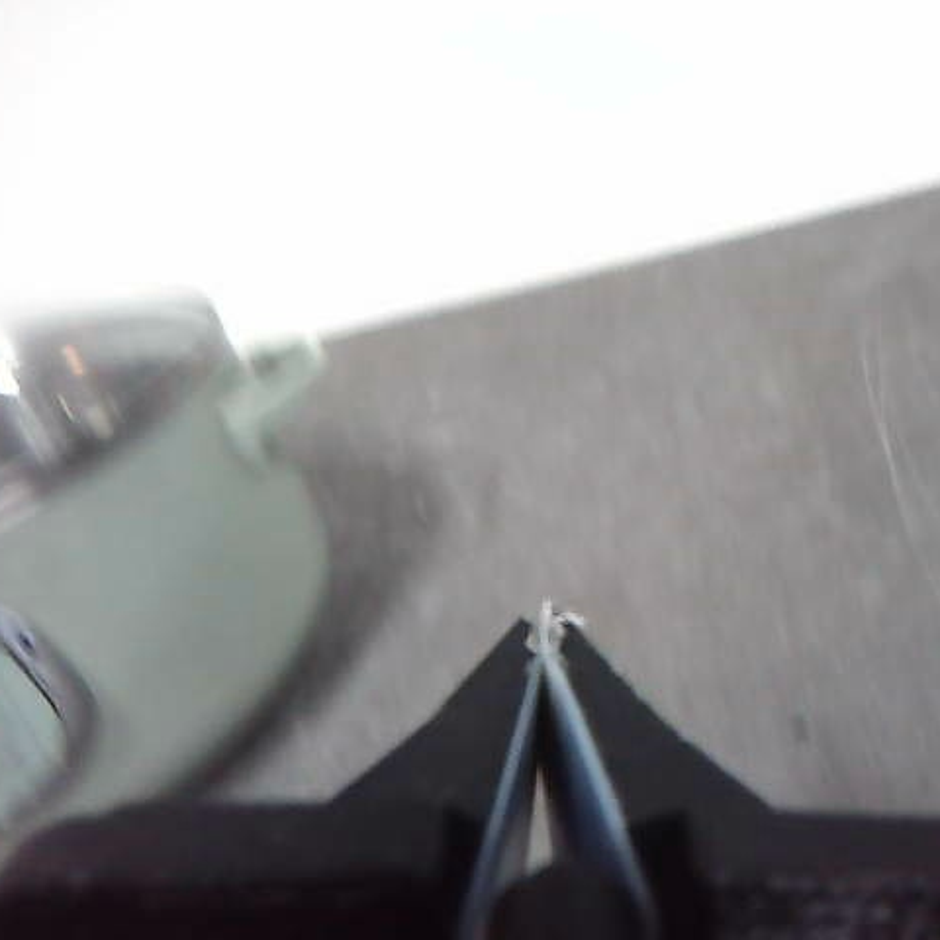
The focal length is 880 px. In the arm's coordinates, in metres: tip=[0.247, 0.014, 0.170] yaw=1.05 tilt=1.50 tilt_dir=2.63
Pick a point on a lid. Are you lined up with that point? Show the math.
Lid: at (20, 402)
Spot straight below the gripper: below the image
Offset right in the image ≈ -0.270 m
Offset up in the image ≈ 0.298 m
Image right, in the arm's axes = (cos(yaw), sin(yaw)) = (cos(1.05), sin(1.05)) = (0.498, 0.867)
Image up, in the arm's axes = (-sin(yaw), cos(yaw)) = (-0.867, 0.498)
Move = offset right · image right + offset up · image up = -0.270 · (0.498, 0.867) + 0.298 · (-0.867, 0.498) = (-0.393, -0.086) m
Goal = tip + move = (0.247, 0.014) + (-0.393, -0.086) = (-0.146, -0.072) m
Distance to move = √((-0.393)² + (-0.086)²) = 0.402 m
Lined up (within 0.02 m)? 0.402 ≥ 0.02, so no
